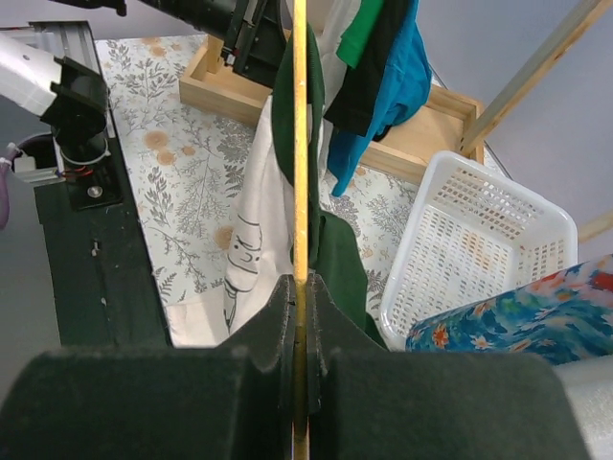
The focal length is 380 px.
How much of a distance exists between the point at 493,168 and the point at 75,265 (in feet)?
2.61

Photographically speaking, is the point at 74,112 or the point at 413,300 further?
the point at 413,300

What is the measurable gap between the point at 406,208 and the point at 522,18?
0.42 metres

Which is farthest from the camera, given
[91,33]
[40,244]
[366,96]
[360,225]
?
[91,33]

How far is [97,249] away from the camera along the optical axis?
522 mm

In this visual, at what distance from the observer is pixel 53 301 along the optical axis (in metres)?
0.48

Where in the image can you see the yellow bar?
[299,144]

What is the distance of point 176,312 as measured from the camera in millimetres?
502

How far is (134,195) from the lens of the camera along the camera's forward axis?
0.57m

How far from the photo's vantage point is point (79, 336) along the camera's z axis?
1.529ft

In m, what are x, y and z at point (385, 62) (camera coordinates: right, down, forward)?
(0.078, -0.169, 0.370)

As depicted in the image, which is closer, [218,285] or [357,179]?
[218,285]

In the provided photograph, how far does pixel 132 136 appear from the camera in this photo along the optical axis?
2.030 ft

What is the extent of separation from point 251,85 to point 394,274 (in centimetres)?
46.9

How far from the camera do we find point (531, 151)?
755mm

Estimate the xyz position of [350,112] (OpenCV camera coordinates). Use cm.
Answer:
(4.6, -13.0, 40.0)

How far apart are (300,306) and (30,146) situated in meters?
0.64

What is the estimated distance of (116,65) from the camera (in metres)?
0.68
